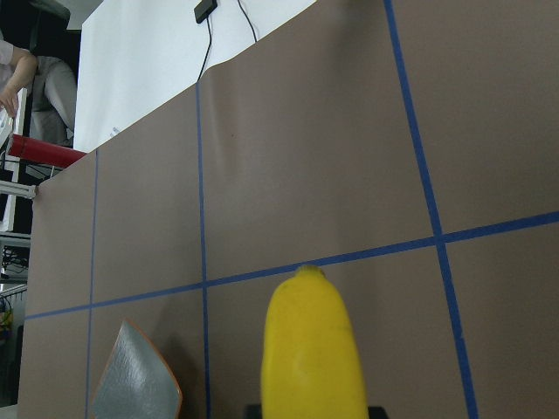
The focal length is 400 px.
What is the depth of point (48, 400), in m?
0.997
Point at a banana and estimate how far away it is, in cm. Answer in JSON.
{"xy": [311, 379], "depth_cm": 13.4}
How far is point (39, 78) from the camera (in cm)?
216.6
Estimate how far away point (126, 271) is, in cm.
86.0
